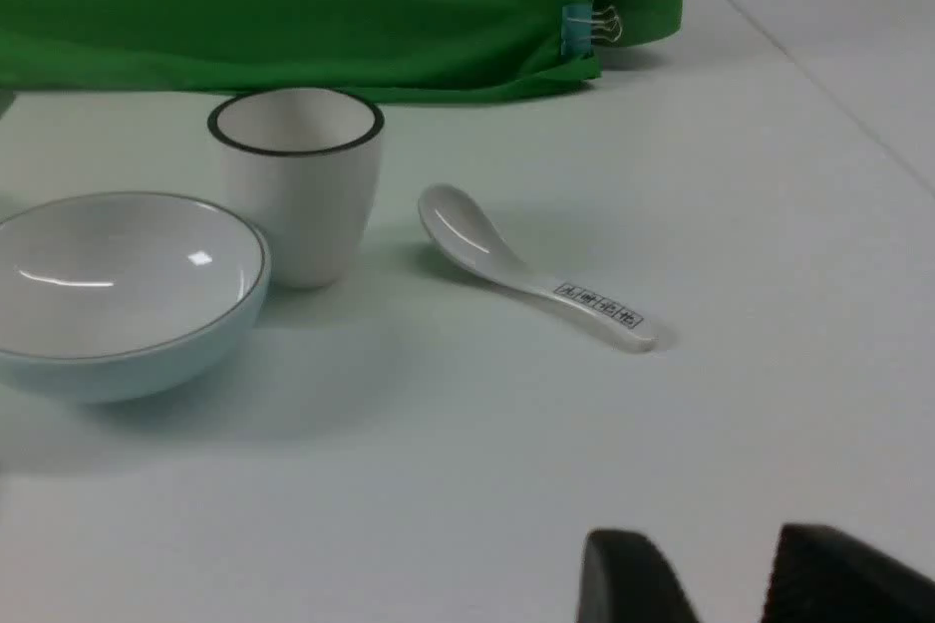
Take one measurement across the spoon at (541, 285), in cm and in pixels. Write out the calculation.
Real size ≈ 12.6 cm
Edge pixels: (419, 199), (636, 351)
Apparent size = √((636 − 419)² + (351 − 199)²) = 265 px
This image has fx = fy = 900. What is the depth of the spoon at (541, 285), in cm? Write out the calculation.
Depth = focal length × real size ÷ apparent size = 900 × 12.6 ÷ 265 = 42.8 cm
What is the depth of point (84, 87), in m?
0.623
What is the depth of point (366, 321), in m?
0.405
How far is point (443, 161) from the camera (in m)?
0.540
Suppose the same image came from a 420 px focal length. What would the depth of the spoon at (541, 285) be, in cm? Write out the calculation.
Depth = focal length × real size ÷ apparent size = 420 × 12.6 ÷ 265 = 20.0 cm
